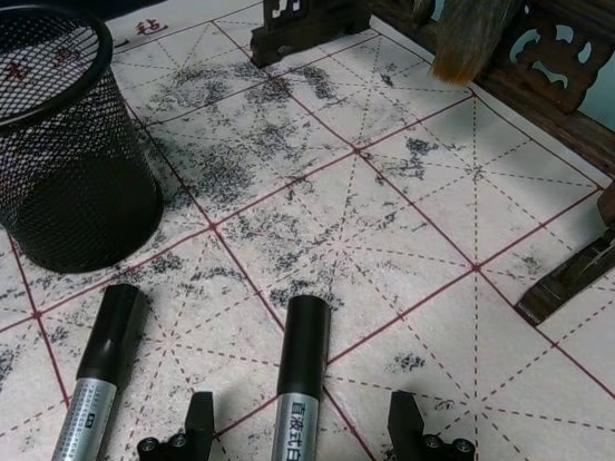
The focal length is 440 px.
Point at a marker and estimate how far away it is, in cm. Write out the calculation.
Location: (107, 359)
Edge pixels: (69, 406), (107, 419)
Apparent span = √((107 − 69)² + (419 − 406)²) = 40 px
Real span ≈ 1.6 cm
Depth = focal length × real span ÷ apparent span = 440 × 1.6 ÷ 40 = 17.6 cm
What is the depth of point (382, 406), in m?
0.19
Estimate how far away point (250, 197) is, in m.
0.25
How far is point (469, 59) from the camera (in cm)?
19.7
